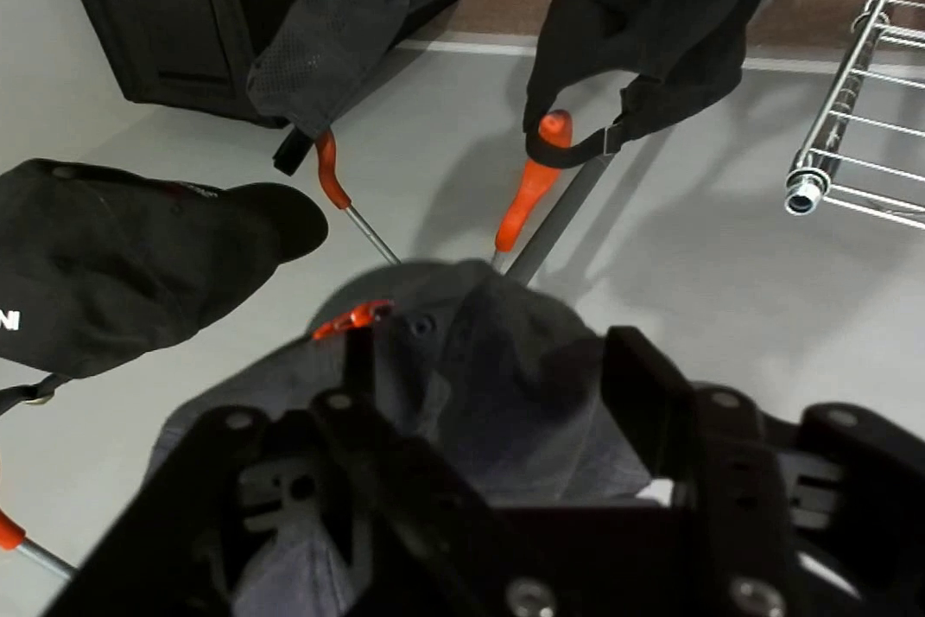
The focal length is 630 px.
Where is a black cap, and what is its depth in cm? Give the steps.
Location: (111, 259)
Endpoints: (54, 161), (137, 356)
Apparent size = sqrt((137 - 54)**2 + (356 - 161)**2) = 212 px
Physical size ~ 12.1 cm
Distance = focal length * physical size / apparent size = 630 * 12.1 / 212 = 36.0 cm
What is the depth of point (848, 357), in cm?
73.1
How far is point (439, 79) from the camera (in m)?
1.52
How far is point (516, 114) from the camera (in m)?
1.32
